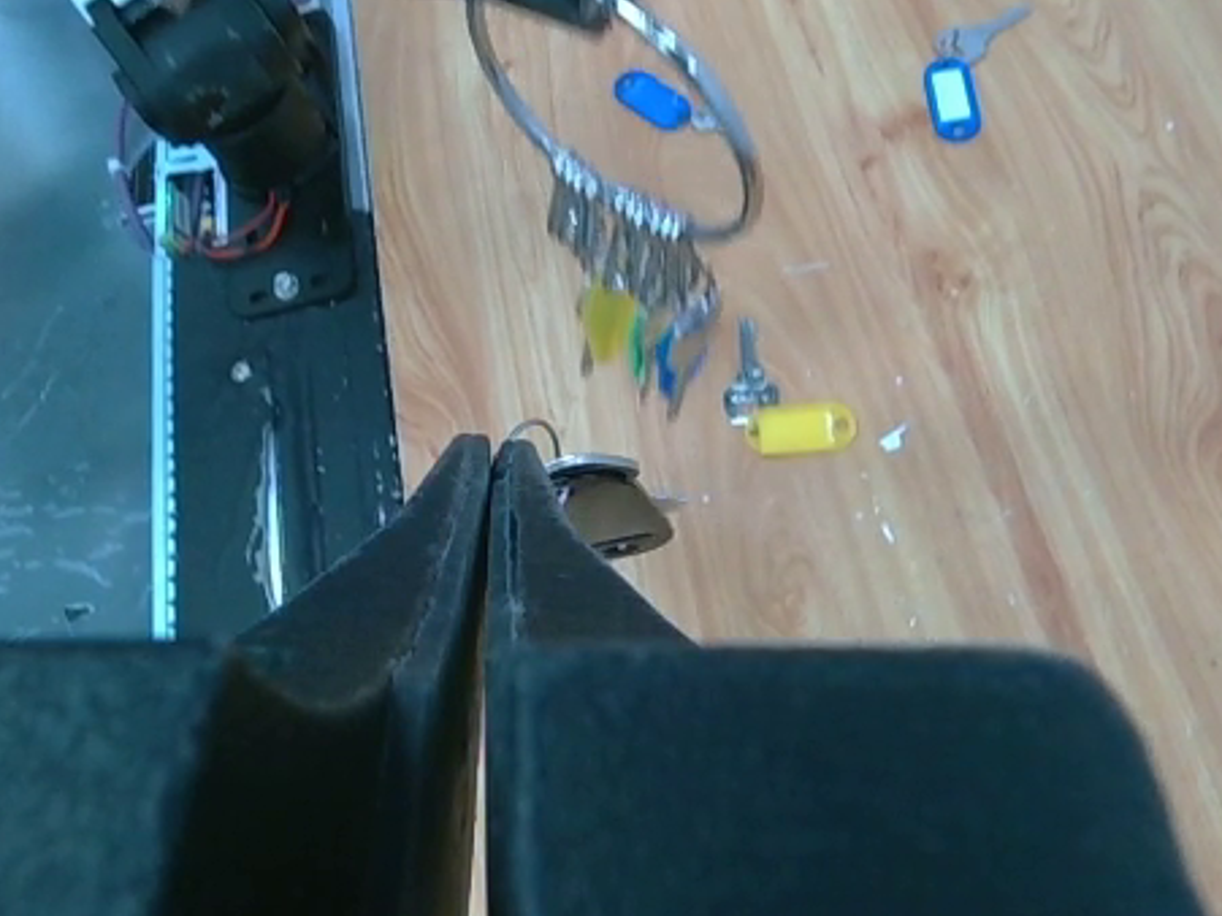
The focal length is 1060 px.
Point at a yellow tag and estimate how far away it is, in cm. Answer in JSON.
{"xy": [778, 429], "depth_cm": 47.6}
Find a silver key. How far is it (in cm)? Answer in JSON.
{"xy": [965, 42], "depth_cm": 54.1}
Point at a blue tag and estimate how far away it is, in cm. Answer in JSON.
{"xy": [955, 104], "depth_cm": 52.4}
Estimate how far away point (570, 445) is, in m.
0.500
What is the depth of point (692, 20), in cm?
58.7
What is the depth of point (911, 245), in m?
0.503
